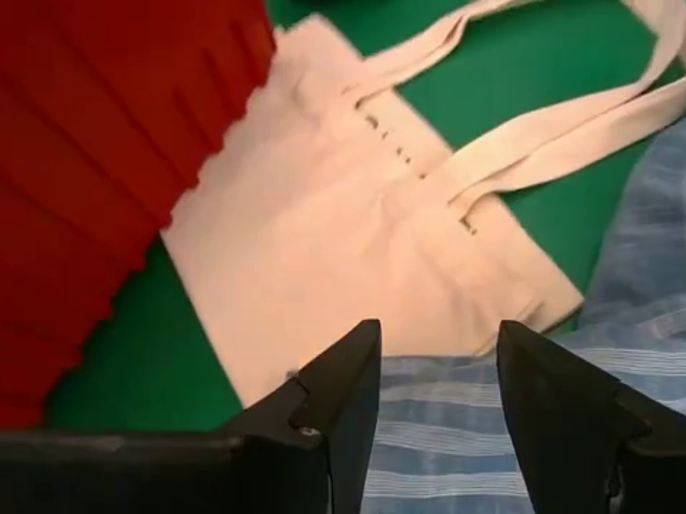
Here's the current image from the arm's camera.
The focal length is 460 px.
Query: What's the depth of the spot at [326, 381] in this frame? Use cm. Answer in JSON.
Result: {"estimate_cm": 7.3}
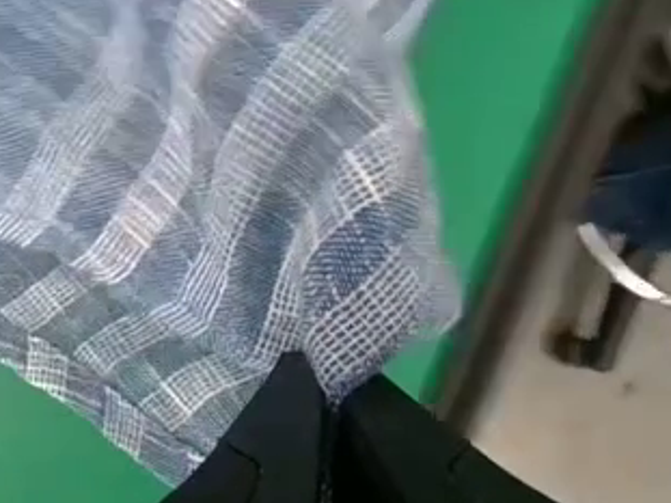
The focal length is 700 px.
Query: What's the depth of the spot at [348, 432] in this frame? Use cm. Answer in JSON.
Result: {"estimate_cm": 8.3}
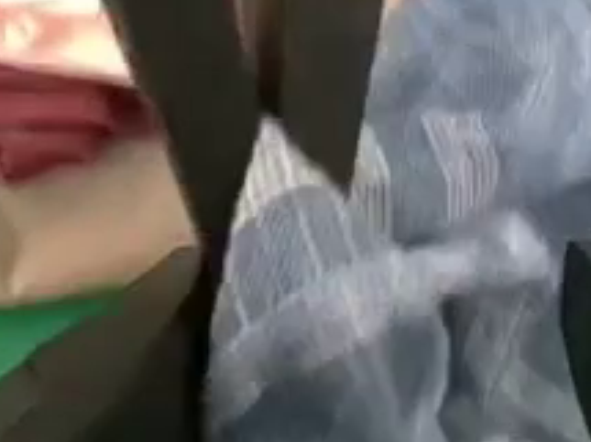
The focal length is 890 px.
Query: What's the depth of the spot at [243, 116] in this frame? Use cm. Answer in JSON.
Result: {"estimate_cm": 10.2}
